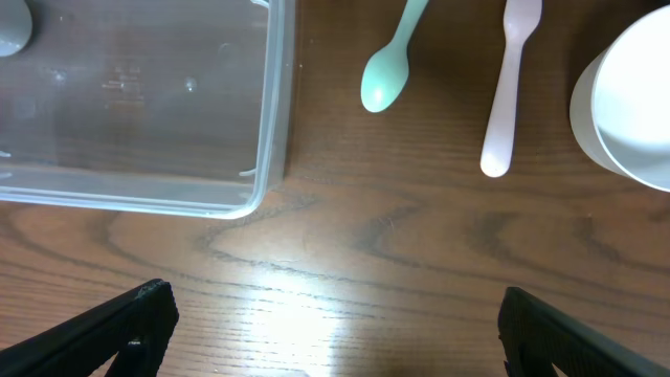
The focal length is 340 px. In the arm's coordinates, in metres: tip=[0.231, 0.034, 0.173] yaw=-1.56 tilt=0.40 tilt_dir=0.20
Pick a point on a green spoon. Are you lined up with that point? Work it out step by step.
Green spoon: pixel (387, 68)
Where the gripper would land: (350, 221)
Offset right in the image: about 0.027 m
Offset up in the image: about 0.120 m
Image right, in the arm's axes = (cos(yaw), sin(yaw)) = (cos(-1.56), sin(-1.56)) = (0.011, -1.000)
Image up, in the arm's axes = (-sin(yaw), cos(yaw)) = (1.000, 0.011)
Move = offset right * image right + offset up * image up = 0.027 * (0.011, -1.000) + 0.120 * (1.000, 0.011) = (0.120, -0.026) m
Goal = tip + move = (0.231, 0.034) + (0.120, -0.026) = (0.351, 0.008) m
Length of the move = sqrt(0.120^2 + (-0.026)^2) = 0.123 m
Lined up (within 0.02 m)? 0.123 >= 0.02, so no
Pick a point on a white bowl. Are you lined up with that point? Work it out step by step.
White bowl: pixel (628, 100)
Where the gripper would land: (350, 221)
Offset right in the image: about 0.210 m
Offset up in the image: about 0.097 m
Image right, in the arm's axes = (cos(yaw), sin(yaw)) = (cos(-1.56), sin(-1.56)) = (0.011, -1.000)
Image up, in the arm's axes = (-sin(yaw), cos(yaw)) = (1.000, 0.011)
Move = offset right * image right + offset up * image up = 0.210 * (0.011, -1.000) + 0.097 * (1.000, 0.011) = (0.099, -0.209) m
Goal = tip + move = (0.231, 0.034) + (0.099, -0.209) = (0.330, -0.175) m
Length of the move = sqrt(0.099^2 + (-0.209)^2) = 0.231 m
Lined up (within 0.02 m)? 0.231 >= 0.02, so no
